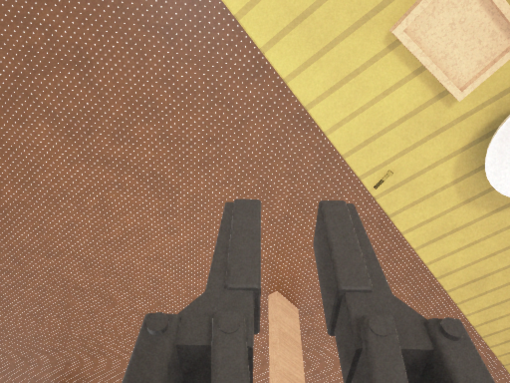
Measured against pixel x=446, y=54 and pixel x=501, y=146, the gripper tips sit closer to pixel x=446, y=54.
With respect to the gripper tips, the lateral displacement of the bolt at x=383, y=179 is 15.2 cm right.
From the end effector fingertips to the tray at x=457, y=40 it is 35.8 cm.
